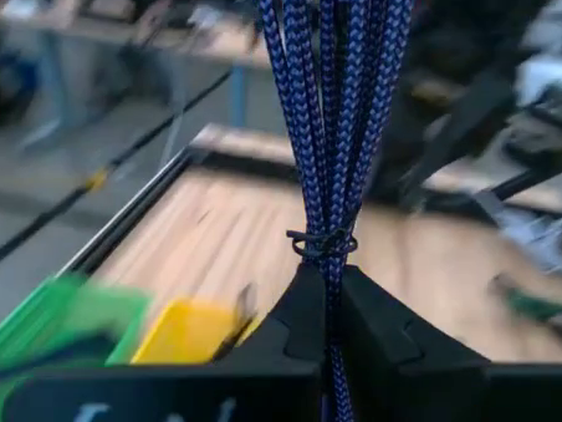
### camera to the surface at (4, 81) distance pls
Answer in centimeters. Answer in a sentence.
From the viewpoint of this photo, the surface at (4, 81) is 278.2 cm away.

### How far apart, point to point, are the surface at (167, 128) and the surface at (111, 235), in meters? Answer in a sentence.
The surface at (167, 128) and the surface at (111, 235) sit about 2.503 m from each other.

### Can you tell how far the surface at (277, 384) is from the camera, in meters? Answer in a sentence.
The distance between the lens and the surface at (277, 384) is 0.034 m.

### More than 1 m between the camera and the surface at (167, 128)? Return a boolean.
True

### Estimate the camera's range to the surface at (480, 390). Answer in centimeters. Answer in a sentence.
Looking through the camera, the surface at (480, 390) is about 3.6 cm away.

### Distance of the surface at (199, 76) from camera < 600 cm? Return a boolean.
True

